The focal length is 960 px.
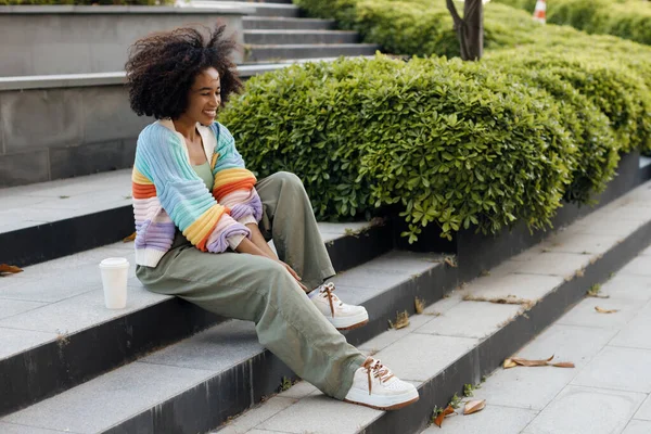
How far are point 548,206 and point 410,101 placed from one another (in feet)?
3.60

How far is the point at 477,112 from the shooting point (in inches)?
222

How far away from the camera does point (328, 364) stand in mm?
3766

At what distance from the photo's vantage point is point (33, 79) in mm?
6270

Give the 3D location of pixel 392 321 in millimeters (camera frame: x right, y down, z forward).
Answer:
(350, 549, 5059)

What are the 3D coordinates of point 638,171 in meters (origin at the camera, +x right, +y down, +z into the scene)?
(3.19, -0.46, 9.84)

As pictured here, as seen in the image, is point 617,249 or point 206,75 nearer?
point 206,75

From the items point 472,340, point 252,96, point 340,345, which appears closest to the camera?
point 340,345

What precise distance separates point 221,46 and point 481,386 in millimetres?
2059

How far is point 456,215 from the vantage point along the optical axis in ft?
18.3

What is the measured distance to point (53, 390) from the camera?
11.3ft

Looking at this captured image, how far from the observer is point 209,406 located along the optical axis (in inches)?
142

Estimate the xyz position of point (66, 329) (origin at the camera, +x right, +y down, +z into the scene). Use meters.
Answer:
(-0.96, 0.42, 3.58)

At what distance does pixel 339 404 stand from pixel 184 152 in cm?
122

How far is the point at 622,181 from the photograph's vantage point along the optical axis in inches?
360

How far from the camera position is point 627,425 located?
418cm

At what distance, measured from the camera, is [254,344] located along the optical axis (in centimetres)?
402

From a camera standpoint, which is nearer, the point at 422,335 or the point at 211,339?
the point at 211,339

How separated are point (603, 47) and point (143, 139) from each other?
28.4 feet

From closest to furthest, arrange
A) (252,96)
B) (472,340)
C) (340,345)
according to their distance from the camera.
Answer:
(340,345), (472,340), (252,96)

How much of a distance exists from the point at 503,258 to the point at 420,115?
137 centimetres

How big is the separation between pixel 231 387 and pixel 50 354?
2.32 ft
